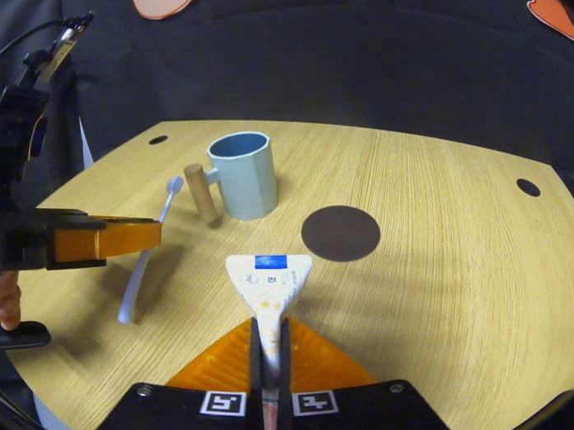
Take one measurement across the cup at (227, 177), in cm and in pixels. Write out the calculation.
Real span: about 10.3 cm
Edges: (187, 184), (274, 171)
Apparent span = sqrt((274 - 187)^2 + (184 - 171)^2) = 88 px
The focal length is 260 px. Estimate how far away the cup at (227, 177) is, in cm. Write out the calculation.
Depth = focal length * real span / apparent span = 260 * 10.3 / 88 = 30.4 cm
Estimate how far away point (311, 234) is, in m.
0.297
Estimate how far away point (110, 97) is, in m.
0.664
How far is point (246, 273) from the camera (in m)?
0.152
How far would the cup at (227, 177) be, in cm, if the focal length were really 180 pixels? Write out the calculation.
Depth = focal length * real span / apparent span = 180 * 10.3 / 88 = 21.1 cm
